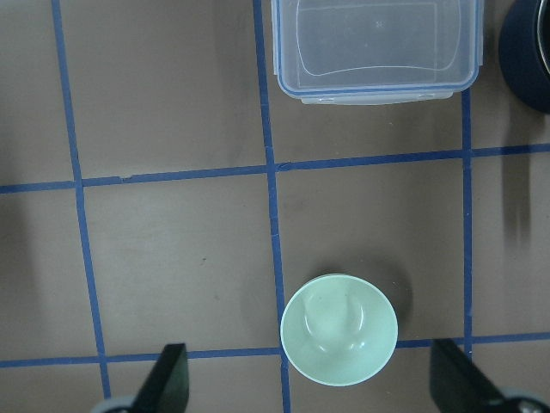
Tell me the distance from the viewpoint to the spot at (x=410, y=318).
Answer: Approximately 51 cm.
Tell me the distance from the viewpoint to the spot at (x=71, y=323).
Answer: Approximately 53 cm.
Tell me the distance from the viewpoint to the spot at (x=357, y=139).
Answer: Approximately 48 cm.
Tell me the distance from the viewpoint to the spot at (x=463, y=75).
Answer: Approximately 40 cm.
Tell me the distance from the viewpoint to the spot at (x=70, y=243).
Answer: Approximately 51 cm.
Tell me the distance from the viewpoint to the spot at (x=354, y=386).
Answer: Approximately 52 cm.
